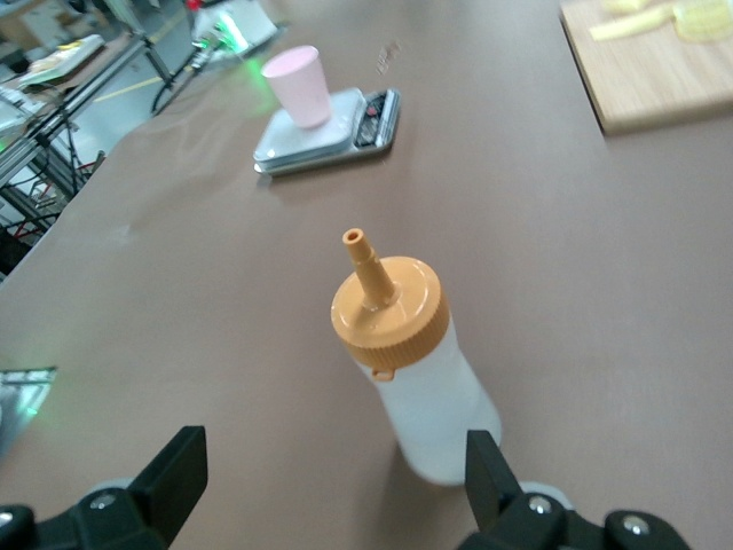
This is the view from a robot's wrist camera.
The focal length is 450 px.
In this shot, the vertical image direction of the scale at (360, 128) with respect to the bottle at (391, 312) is up.
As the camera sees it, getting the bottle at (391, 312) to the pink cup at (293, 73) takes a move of 4 inches to the left, 10 inches up and 14 inches forward.
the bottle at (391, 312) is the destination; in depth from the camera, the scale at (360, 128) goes closer
